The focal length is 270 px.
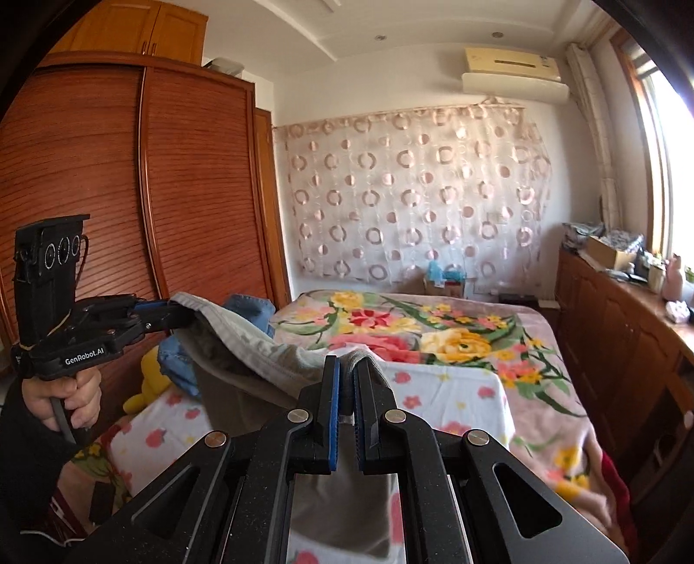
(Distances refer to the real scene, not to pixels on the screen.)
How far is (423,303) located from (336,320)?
0.559 metres

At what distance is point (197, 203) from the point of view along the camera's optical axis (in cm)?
103.8

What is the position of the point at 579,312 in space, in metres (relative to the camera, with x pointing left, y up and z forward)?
(-1.731, -0.059, 1.506)

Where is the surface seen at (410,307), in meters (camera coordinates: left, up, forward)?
(-0.400, -0.020, 1.611)

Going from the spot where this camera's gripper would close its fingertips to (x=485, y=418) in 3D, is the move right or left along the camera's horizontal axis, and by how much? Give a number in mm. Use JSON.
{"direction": "right", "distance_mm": 268}

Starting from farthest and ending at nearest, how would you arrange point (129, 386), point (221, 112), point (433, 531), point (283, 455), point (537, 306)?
point (537, 306), point (221, 112), point (129, 386), point (283, 455), point (433, 531)

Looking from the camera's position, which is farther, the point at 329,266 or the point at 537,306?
the point at 329,266

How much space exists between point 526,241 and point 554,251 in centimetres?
30.7

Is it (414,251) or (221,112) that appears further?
(414,251)

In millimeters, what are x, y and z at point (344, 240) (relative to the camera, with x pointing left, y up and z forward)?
(-26, 598, 2599)

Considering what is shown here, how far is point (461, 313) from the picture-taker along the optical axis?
148.3 centimetres

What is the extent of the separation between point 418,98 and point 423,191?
2.839ft

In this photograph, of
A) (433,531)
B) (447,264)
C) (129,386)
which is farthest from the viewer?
(447,264)

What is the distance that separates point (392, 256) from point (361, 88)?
5.344 ft

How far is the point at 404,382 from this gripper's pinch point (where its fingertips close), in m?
0.489

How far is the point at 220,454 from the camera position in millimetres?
67

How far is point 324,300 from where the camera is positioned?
175.6cm

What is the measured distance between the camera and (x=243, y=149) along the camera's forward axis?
48.33 inches

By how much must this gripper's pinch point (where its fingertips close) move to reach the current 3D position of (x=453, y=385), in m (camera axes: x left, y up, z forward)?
(-0.240, -0.137, 0.424)

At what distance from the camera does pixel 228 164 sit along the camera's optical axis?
1157 millimetres

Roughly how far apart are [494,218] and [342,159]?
1.443 metres

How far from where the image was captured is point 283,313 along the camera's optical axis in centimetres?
158.8

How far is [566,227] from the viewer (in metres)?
1.704

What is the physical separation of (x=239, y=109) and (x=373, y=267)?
5.938 feet

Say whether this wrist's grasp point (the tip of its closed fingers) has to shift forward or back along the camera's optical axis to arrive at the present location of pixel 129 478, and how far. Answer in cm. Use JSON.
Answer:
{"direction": "forward", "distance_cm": 19.9}

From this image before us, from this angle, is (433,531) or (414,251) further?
(414,251)

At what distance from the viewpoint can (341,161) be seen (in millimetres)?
2328
